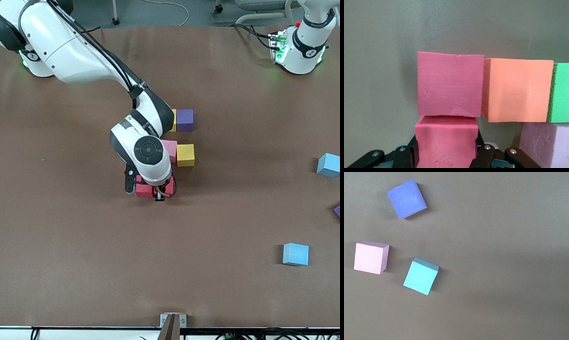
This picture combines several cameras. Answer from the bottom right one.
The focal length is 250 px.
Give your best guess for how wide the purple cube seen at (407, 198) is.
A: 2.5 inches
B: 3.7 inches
A
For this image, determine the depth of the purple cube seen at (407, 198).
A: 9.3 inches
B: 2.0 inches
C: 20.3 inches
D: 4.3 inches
C
